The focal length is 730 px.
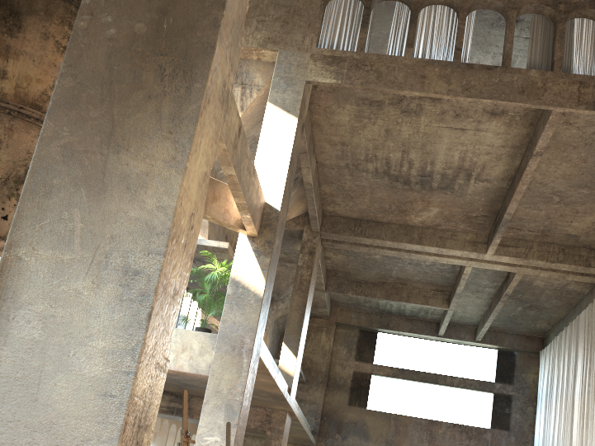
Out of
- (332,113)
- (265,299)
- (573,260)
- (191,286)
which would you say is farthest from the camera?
(573,260)

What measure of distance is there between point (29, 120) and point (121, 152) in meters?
3.13

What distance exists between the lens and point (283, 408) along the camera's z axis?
17854mm

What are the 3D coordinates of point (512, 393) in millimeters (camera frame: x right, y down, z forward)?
(8192, 6484, 27002)

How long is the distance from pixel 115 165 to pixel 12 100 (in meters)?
3.22

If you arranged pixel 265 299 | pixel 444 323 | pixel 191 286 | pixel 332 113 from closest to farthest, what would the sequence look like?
pixel 265 299
pixel 332 113
pixel 191 286
pixel 444 323

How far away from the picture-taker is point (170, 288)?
193 inches

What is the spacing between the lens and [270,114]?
515 inches

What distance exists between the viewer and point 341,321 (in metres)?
28.4

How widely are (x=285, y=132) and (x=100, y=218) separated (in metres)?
8.26

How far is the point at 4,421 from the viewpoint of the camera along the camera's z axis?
438 cm

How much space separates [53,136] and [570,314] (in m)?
22.0

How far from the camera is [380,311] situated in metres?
28.0

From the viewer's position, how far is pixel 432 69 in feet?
43.2

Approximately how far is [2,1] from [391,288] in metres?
18.9

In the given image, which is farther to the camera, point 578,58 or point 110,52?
point 578,58

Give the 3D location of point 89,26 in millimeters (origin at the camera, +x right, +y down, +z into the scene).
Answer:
(-1520, -1427, 5480)

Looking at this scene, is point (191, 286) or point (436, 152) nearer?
point (436, 152)

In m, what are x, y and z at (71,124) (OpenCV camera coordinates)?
(-1.58, -0.68, 5.17)

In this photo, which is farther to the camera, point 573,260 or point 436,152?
point 573,260

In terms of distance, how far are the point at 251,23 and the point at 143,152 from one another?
9393 millimetres

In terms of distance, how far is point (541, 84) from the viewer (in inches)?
506

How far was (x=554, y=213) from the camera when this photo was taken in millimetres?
17675
